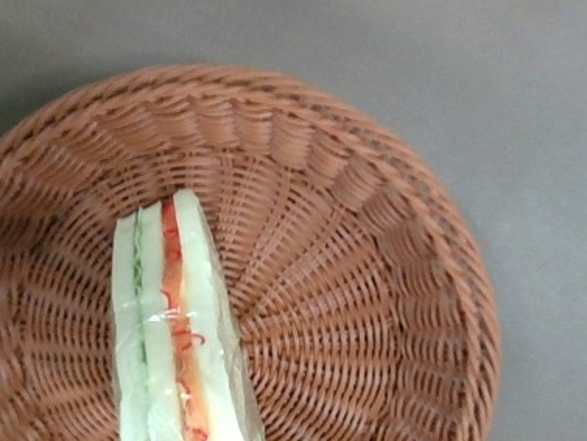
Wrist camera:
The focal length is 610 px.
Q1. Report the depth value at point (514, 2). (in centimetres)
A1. Relative to the camera, point (514, 2) sits at a depth of 33.2 cm.

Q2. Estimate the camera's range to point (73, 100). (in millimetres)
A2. The estimated depth of point (73, 100) from the camera is 273 mm.

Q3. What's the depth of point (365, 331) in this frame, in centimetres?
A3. The distance from the camera to point (365, 331) is 33.5 cm.

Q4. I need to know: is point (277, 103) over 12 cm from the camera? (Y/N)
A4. Y

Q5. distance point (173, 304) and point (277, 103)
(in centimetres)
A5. Point (173, 304) and point (277, 103) are 10.2 cm apart.

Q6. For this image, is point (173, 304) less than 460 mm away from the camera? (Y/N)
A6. Y

